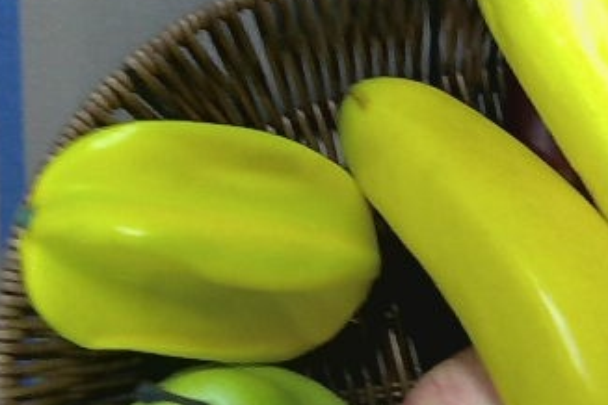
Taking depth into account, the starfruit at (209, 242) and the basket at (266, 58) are 0.070 m apart.
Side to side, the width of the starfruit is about 0.059 m.
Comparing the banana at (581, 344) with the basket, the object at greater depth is the basket.
